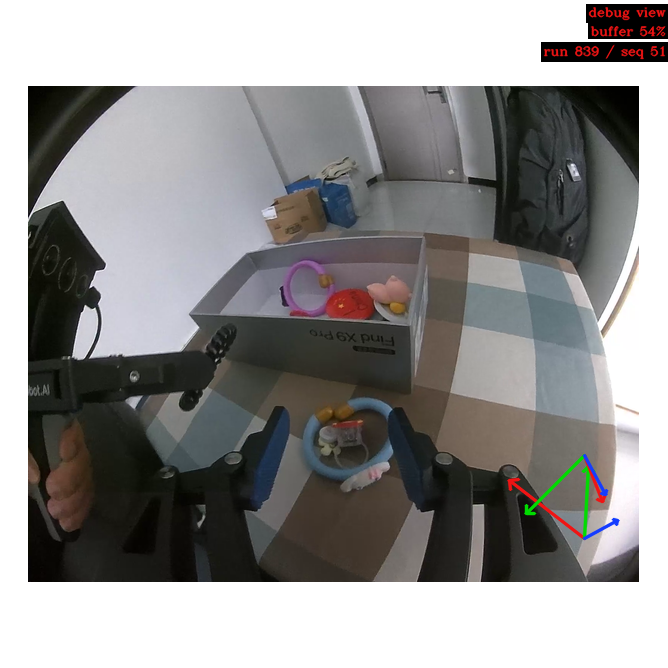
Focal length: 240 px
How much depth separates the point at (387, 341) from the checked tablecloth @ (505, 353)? That's about 28 mm.
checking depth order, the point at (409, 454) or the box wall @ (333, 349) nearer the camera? The point at (409, 454).
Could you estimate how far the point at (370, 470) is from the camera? 108 mm, roughly.
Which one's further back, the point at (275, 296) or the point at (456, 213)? That would be the point at (456, 213).
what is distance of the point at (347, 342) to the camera Somewhere near 125 mm.
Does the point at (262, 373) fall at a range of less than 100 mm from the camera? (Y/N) N.
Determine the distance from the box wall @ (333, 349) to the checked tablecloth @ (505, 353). Close to 124 mm.
